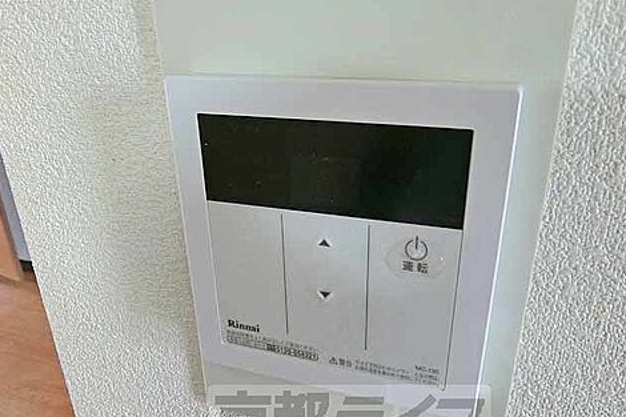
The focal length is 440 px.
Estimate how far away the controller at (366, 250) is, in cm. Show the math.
Opposite edges: (181, 217), (504, 217)
Physical span ≈ 12.8 cm
Apparent span = 504 - 181 = 323 px
Depth = focal length * physical span / apparent span = 440 * 12.8 / 323 = 17.4 cm
